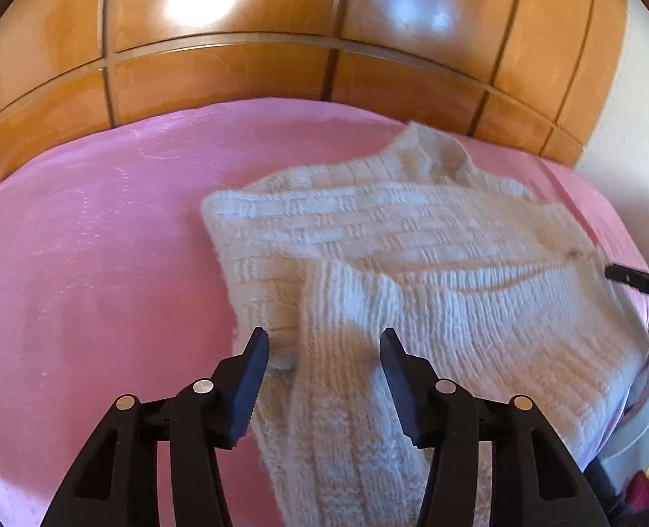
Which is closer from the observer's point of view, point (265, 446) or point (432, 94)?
point (265, 446)

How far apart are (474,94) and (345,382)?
674 millimetres

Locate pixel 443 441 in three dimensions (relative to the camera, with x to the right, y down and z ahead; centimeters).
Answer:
(3.0, 4.4, 5.3)

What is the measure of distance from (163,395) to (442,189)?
27.4 centimetres

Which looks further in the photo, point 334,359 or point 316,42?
point 316,42

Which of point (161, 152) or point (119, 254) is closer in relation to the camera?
point (119, 254)

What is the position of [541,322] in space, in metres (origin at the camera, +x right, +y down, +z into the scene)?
(0.173, 0.046, 0.164)

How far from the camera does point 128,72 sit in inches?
10.72

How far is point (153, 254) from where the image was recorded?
0.172 m

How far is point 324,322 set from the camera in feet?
0.432

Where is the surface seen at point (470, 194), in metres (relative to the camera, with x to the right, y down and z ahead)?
(0.149, -0.071, 0.247)

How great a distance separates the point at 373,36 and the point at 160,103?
384mm

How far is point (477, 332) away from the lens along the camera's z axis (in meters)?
0.151

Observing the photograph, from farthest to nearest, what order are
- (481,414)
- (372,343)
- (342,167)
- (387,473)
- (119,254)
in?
(342,167)
(119,254)
(372,343)
(387,473)
(481,414)

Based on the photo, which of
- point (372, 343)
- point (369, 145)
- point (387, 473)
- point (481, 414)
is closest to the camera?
point (481, 414)

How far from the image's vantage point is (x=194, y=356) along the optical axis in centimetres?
13.0

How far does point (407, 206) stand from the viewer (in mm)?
218

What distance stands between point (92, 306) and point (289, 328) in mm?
138

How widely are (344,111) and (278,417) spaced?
45.6 cm

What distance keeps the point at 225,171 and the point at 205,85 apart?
247 mm

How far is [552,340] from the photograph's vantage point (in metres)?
0.156

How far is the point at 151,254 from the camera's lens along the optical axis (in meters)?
0.171

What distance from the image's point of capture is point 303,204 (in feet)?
0.676
